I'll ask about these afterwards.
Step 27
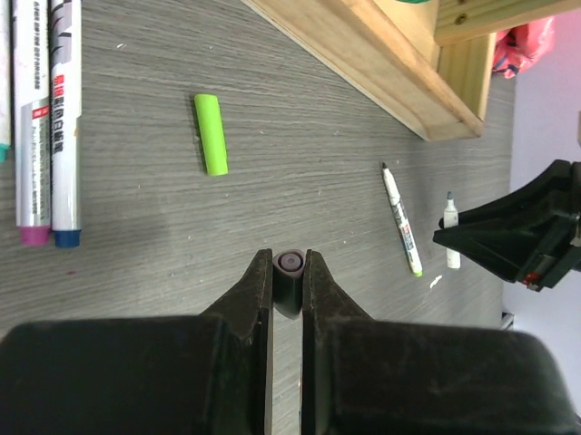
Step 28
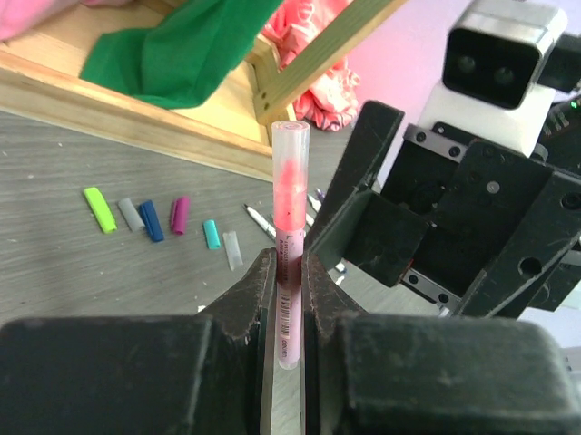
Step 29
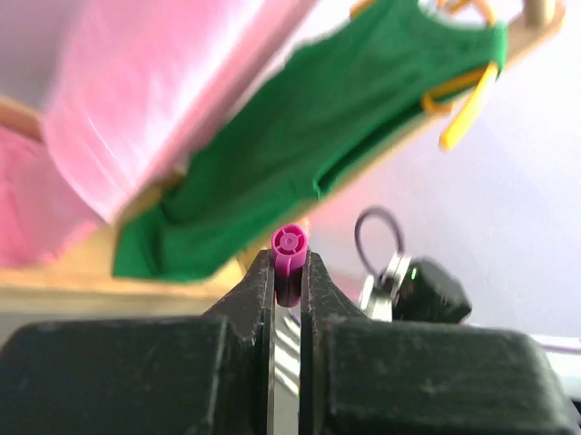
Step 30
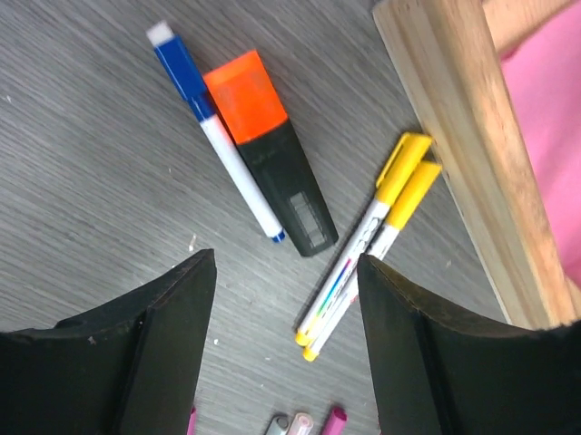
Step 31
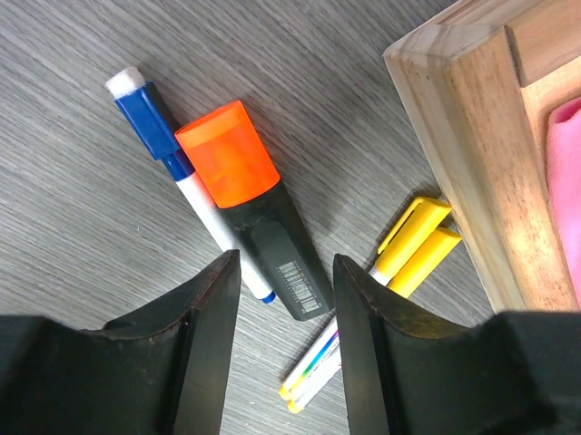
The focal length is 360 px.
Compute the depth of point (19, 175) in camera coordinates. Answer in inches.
5.4 inches
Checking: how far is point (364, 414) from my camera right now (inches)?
3.4 inches
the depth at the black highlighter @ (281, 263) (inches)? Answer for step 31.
5.9 inches
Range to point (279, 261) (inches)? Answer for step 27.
4.9 inches
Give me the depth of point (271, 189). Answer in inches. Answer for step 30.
6.8 inches
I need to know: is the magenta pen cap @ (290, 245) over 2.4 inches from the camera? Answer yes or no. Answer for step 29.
yes
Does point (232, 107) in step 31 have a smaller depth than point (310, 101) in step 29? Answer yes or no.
yes
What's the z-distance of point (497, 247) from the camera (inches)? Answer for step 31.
4.6 inches
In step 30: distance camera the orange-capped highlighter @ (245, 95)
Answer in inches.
6.0 inches
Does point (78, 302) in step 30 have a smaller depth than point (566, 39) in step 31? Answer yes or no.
no
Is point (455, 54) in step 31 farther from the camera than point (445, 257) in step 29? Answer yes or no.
no
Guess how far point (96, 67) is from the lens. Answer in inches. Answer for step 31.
4.8 inches
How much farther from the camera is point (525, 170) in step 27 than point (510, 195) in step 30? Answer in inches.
17.7 inches
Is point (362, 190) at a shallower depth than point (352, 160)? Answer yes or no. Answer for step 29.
no
